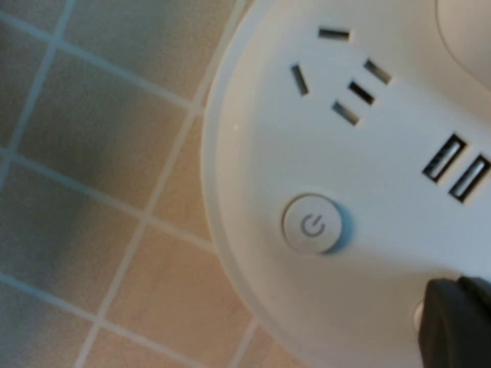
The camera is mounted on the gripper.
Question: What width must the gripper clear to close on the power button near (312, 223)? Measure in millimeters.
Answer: It measures about 15 millimeters.

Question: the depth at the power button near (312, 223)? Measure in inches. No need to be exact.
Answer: Estimated at 5 inches.

